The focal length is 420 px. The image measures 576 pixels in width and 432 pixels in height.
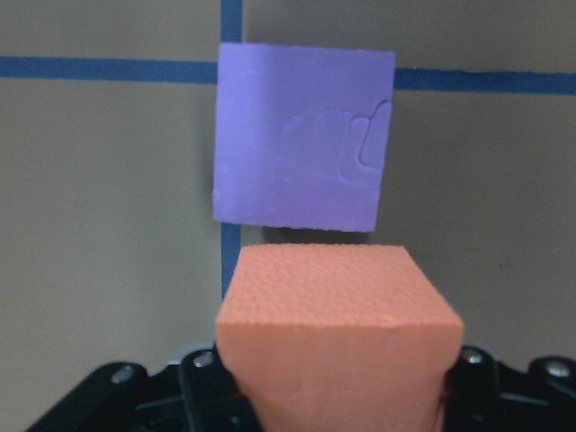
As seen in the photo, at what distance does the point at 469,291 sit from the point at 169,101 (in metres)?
0.18

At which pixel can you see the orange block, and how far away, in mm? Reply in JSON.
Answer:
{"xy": [341, 315], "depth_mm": 106}

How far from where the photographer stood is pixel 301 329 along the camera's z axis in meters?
0.10

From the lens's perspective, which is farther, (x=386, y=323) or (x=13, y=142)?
(x=13, y=142)

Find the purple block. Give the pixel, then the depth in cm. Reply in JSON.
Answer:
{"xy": [305, 135], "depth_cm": 14.2}

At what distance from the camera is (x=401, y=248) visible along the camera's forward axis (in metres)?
0.15

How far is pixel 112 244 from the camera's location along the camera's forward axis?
0.22m

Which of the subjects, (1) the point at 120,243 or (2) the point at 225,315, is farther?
(1) the point at 120,243

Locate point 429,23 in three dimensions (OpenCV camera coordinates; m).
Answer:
(0.061, -0.086, 0.189)

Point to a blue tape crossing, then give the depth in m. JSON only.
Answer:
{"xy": [200, 72], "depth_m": 0.196}

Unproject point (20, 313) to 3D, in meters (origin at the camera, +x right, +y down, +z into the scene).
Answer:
(-0.149, 0.054, 0.226)

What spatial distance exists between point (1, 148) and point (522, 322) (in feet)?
0.92

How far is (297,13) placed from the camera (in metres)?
0.19

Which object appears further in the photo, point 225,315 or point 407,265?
point 407,265

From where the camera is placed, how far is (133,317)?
0.23 m

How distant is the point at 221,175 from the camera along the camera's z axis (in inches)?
5.75

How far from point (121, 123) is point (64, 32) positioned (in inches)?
1.86

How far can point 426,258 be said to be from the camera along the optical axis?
214 millimetres

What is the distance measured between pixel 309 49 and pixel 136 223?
129 mm

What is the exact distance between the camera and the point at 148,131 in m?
0.20
